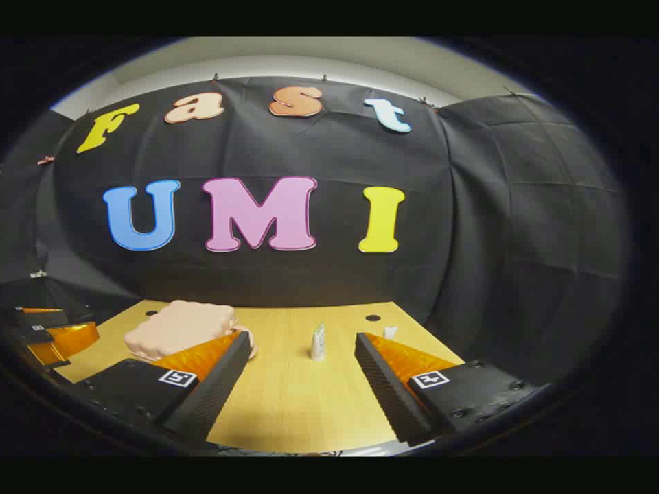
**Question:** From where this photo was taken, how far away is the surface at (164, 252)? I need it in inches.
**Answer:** 23.9 inches

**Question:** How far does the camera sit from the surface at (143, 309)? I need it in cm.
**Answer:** 58.5 centimeters

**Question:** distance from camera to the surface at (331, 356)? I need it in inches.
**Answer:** 21.3 inches

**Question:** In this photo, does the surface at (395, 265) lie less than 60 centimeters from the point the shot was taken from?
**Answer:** no

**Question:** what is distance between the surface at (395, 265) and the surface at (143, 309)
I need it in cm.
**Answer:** 103.7 centimeters

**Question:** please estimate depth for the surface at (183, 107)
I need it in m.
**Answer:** 0.523 meters

